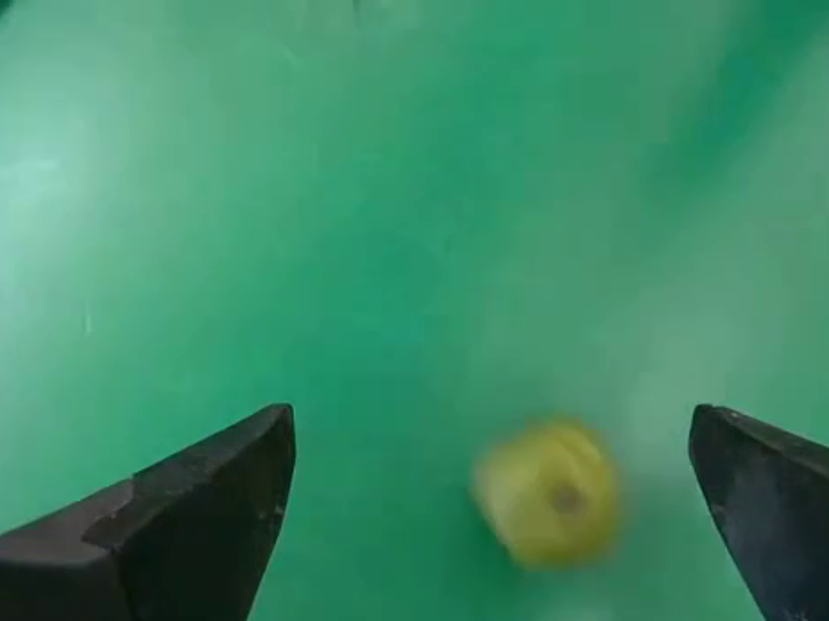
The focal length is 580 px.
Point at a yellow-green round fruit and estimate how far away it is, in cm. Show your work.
Location: (548, 494)
Edges: (518, 437), (587, 558)
Apparent size = sqrt((587 - 518)**2 + (558 - 437)**2) = 139 px
Physical size ~ 4.1 cm
Depth = focal length * physical size / apparent size = 580 * 4.1 / 139 = 17.1 cm
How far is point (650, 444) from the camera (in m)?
0.204
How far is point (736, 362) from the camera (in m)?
0.210
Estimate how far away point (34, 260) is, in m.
0.242
